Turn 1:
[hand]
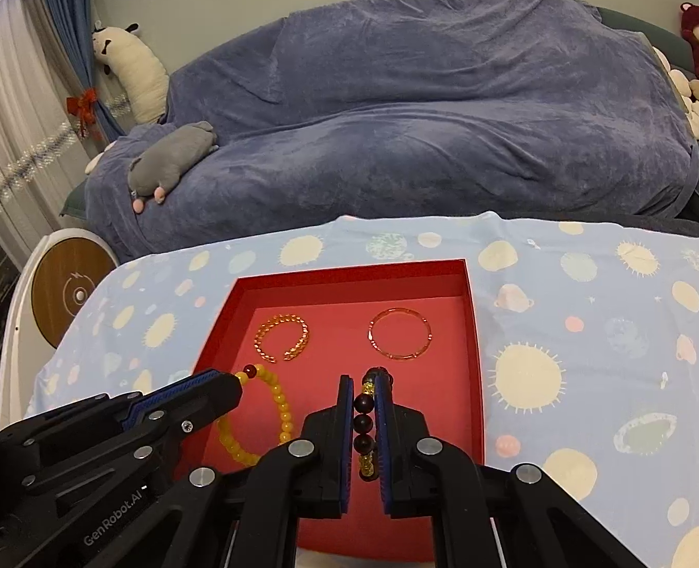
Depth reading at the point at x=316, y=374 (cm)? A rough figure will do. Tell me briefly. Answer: That's 28 cm.
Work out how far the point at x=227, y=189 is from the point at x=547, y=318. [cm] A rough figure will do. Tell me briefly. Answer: 91 cm
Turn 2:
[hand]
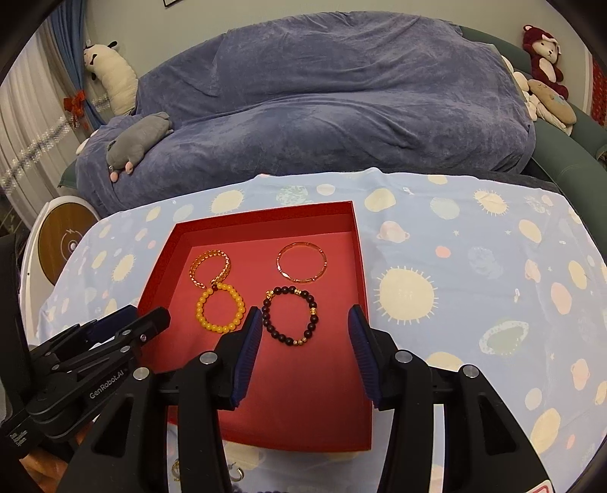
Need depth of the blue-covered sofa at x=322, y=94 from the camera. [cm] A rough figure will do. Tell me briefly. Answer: Around 86 cm.
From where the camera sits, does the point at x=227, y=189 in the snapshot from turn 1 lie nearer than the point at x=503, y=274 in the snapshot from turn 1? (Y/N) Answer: N
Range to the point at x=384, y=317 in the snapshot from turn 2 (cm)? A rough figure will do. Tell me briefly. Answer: The camera is 21 cm from the point at x=384, y=317 in the snapshot from turn 2.
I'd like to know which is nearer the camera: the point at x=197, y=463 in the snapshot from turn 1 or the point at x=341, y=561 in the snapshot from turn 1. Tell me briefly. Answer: the point at x=341, y=561 in the snapshot from turn 1
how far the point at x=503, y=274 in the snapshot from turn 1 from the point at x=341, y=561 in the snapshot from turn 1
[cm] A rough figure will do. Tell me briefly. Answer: Roughly 30 cm in a straight line.
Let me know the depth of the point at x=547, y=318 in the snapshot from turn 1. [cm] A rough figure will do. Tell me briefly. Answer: Close to 26 cm.
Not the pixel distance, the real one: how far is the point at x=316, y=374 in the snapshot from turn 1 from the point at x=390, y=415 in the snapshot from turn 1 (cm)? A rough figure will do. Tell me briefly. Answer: Somewhere around 20 cm.
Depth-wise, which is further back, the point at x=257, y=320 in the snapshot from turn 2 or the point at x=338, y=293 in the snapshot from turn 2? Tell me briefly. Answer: It's the point at x=338, y=293 in the snapshot from turn 2.
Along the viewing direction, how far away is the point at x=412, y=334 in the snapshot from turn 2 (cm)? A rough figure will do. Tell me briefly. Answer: It's 20 cm away.
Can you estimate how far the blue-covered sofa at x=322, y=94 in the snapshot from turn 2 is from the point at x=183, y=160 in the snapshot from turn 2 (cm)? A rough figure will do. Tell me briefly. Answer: 65 cm or so.
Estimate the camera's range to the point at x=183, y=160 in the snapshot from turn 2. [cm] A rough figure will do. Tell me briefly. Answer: I'd say 79 cm.
